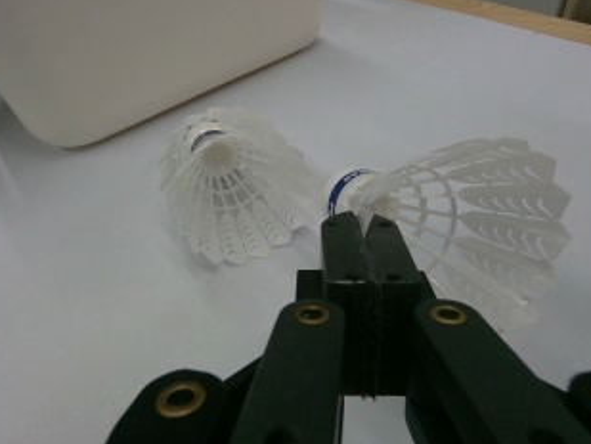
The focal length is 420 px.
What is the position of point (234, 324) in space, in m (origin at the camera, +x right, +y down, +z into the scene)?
(-0.025, 0.043, 0.176)

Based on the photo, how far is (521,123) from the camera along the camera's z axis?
0.248 meters

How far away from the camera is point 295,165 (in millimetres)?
214

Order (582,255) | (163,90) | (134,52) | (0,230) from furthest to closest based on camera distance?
(163,90)
(134,52)
(0,230)
(582,255)

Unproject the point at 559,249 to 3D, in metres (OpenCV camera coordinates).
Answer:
(0.092, 0.010, 0.139)

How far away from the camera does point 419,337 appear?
69mm

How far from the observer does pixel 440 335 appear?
0.215ft

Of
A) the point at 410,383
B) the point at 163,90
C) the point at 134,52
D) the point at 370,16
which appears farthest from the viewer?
the point at 370,16

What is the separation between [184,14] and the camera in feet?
0.886

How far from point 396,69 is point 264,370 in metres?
0.302

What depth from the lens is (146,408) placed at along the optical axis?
0.057m

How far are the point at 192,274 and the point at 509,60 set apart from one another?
0.917 ft

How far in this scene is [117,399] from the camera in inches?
6.29

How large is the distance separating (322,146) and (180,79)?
0.116m

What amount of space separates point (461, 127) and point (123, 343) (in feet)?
0.722

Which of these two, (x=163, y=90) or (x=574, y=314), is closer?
(x=574, y=314)

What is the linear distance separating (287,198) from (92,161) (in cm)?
14.5

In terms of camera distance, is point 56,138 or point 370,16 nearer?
point 56,138

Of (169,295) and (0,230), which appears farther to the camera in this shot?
(0,230)

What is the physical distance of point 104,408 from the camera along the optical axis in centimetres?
15.8

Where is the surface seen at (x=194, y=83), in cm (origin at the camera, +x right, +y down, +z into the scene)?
(-7.2, -9.9, 30.1)

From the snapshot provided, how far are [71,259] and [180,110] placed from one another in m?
0.142

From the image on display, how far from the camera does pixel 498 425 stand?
1.88 inches
